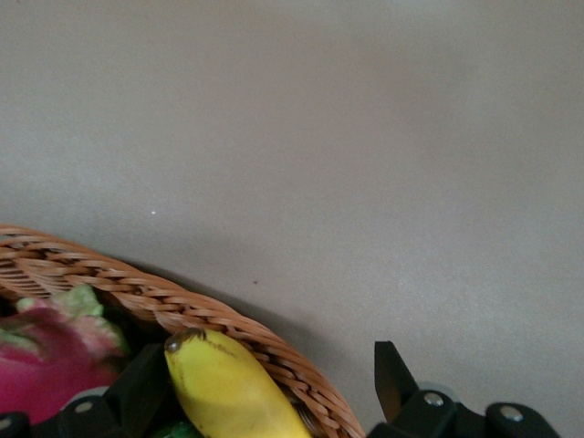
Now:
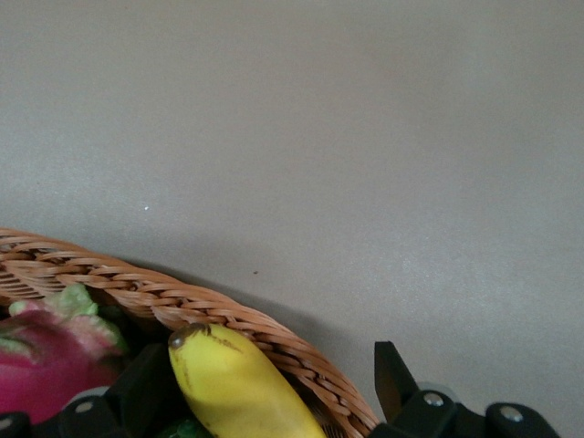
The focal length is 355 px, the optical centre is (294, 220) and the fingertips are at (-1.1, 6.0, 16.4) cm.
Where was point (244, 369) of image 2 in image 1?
[238, 374]
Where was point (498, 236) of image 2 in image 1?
[493, 262]
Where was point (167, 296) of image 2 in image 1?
[170, 302]
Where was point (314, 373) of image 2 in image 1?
[307, 386]
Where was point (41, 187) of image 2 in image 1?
[53, 186]
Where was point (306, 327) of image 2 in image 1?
[301, 339]
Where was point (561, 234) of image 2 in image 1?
[555, 263]
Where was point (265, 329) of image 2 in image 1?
[262, 340]
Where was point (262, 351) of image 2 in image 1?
[258, 360]
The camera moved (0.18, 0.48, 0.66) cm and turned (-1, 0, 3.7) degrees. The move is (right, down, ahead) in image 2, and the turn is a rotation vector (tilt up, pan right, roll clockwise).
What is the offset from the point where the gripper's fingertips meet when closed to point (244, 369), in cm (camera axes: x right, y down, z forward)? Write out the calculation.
In image 1: (238, 374)
Lens distortion: small
Corrected for the turn = (238, 374) rotated by (1, 0, -3.7) degrees = (248, 370)
Disparity in x = 248 - 244 = 4 px, too small to triangulate
Depth by eye ≈ 13.4 cm
Right of the camera = (x - centre x) × depth / focal length = (244 - 294) × 13.4 / 355 = -1.9 cm
Down from the camera = (y - centre y) × depth / focal length = (369 - 220) × 13.4 / 355 = 5.6 cm
From the fingertips = (right, down, depth) - fingertips = (-1.9, 5.6, 13.4) - (-1.1, 6.0, 16.4) = (-0.8, -0.4, -3.0) cm
If I closed now, would that point be between the fingertips? maybe
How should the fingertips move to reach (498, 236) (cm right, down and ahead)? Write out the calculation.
In image 1: (493, 262)
Lens distortion: small
Corrected for the turn = (493, 262) rotated by (1, 0, -3.7) degrees = (495, 243)
Disparity in y = 243 - 236 = 7 px, too small to triangulate
Depth by eye ≈ 23.4 cm
Right of the camera ≈ 13.6 cm
Down from the camera ≈ 1.1 cm
From the fingertips = (right, down, depth) - fingertips = (13.6, 1.1, 23.4) - (-1.1, 6.0, 16.4) = (14.7, -4.9, 7.0) cm
If I closed now, would that point be between the fingertips? no
